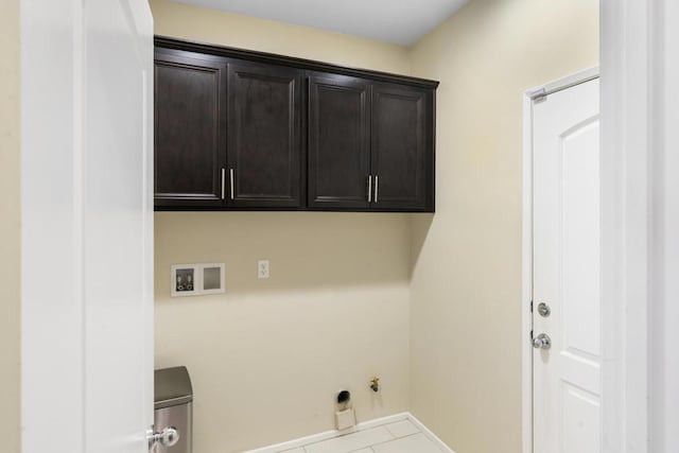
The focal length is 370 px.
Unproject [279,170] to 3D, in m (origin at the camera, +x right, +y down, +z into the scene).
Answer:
(-0.33, -0.31, 2.04)

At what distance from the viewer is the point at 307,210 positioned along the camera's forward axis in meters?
2.11

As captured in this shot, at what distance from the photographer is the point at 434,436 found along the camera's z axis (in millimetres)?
2434

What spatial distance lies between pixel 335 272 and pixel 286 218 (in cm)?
50

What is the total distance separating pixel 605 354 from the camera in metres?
0.52

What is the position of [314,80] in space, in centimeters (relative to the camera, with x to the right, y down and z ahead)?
(-14, -82, 209)

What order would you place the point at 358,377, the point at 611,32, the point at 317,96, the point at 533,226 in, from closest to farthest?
the point at 611,32, the point at 533,226, the point at 317,96, the point at 358,377

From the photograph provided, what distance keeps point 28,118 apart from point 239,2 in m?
2.25

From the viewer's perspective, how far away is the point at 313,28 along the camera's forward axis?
242 cm

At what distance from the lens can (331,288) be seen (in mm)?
2516

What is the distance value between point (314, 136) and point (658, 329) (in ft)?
5.99

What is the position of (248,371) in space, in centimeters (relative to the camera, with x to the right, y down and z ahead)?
(-57, 91, 232)

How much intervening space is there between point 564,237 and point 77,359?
69.7 inches

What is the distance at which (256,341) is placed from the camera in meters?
2.33

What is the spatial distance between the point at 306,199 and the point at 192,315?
96 centimetres

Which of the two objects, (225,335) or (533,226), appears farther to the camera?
(225,335)

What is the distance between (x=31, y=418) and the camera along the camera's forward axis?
0.29 m

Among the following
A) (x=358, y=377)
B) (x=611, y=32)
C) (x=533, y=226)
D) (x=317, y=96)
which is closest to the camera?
(x=611, y=32)

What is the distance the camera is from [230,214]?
2260 millimetres

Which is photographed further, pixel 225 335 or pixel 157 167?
pixel 225 335

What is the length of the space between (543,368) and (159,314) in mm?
2024

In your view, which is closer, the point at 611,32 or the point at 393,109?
the point at 611,32

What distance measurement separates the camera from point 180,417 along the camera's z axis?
1.77 meters
